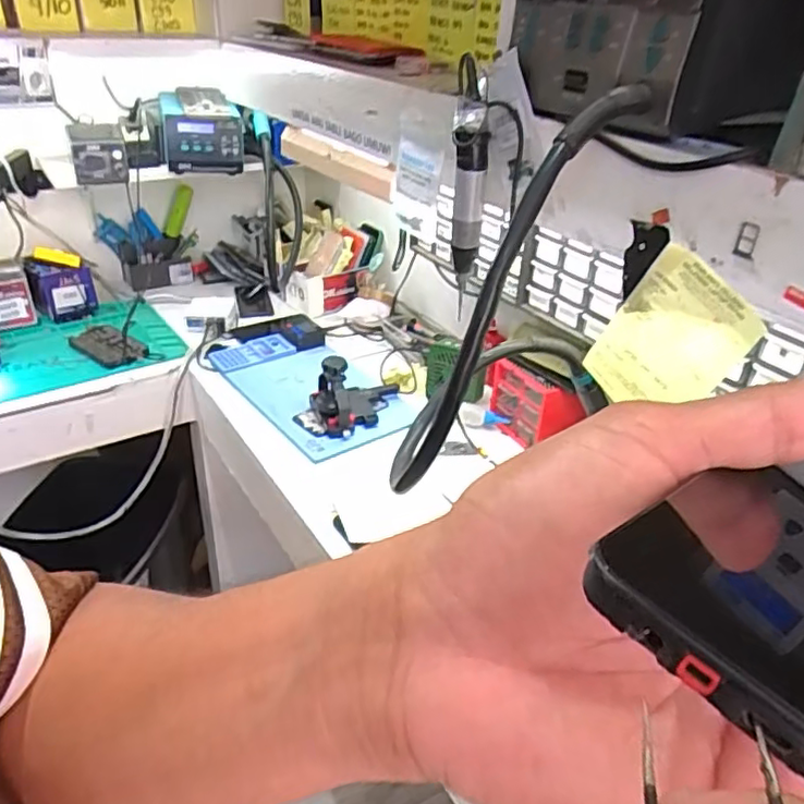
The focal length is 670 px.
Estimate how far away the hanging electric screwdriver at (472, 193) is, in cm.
68.4
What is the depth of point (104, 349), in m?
1.29
